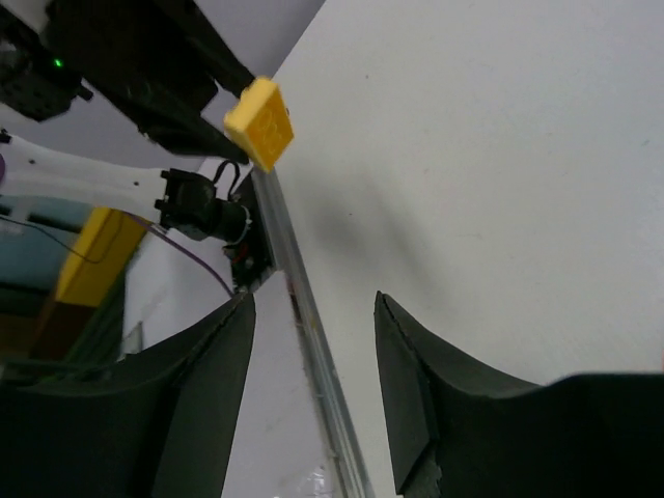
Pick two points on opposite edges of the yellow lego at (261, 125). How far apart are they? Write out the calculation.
Actual size ~ 3.3 cm
Edges: (241, 147), (283, 104)
Size in the image = sqrt((283 - 241)**2 + (147 - 104)**2) = 60 px
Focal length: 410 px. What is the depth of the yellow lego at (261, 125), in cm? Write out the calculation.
Distance from the camera = focal length * actual size / size in the image = 410 * 3.3 / 60 = 22.6 cm
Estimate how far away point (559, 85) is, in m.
0.34
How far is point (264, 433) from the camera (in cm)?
50.5
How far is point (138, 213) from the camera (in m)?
0.55
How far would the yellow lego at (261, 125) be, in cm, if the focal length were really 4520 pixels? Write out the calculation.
Distance from the camera = focal length * actual size / size in the image = 4520 * 3.3 / 60 = 248.6 cm
